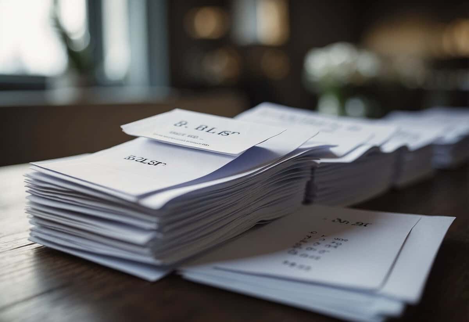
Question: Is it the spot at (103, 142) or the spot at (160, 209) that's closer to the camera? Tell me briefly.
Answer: That would be the spot at (160, 209).

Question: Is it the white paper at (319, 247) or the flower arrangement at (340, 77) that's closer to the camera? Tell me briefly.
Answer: That would be the white paper.

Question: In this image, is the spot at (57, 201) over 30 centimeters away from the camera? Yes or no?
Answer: Yes.

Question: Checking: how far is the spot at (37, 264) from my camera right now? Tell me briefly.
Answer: Approximately 49.8 centimeters.

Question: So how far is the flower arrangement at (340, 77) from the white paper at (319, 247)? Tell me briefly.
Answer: My estimate is 147.7 centimeters.

